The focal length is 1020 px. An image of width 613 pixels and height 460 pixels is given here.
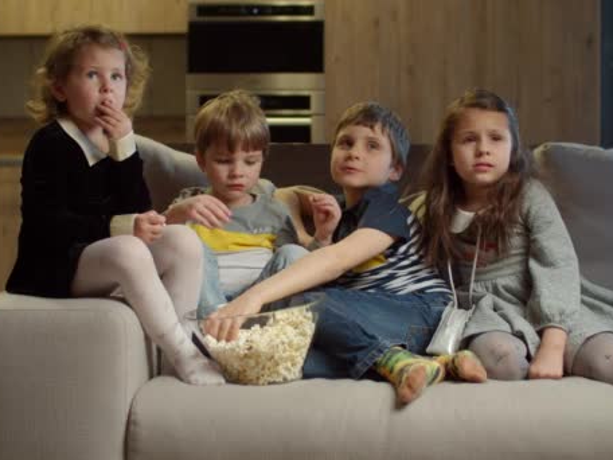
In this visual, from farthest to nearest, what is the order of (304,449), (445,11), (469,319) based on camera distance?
(445,11)
(469,319)
(304,449)

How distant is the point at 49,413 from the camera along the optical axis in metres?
1.62

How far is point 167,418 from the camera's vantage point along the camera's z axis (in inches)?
64.0

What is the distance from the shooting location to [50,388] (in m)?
1.62

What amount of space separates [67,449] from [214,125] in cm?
76

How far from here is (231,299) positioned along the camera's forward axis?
2.03 metres

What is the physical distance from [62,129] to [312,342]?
0.63 meters

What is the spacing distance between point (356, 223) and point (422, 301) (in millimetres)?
220

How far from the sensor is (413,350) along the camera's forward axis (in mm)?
1906

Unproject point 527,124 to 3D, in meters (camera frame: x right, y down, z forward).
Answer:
(0.97, -0.46, 4.46)

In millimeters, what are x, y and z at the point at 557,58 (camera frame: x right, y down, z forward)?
(1095, -749, 4441)

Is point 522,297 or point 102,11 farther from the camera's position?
point 102,11

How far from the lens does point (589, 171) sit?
2.29 m

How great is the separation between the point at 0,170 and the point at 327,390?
128 inches

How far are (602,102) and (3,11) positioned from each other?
2.78 m

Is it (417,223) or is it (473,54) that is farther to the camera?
(473,54)

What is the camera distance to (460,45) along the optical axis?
14.7ft

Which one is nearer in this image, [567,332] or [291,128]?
[567,332]

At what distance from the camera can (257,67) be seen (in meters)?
4.55

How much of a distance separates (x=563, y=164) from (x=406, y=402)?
0.91 metres

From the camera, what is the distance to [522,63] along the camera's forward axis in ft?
14.6

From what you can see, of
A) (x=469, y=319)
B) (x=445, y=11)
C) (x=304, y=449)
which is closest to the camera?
(x=304, y=449)

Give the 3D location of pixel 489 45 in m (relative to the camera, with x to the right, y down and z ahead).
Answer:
(0.80, -0.81, 4.45)
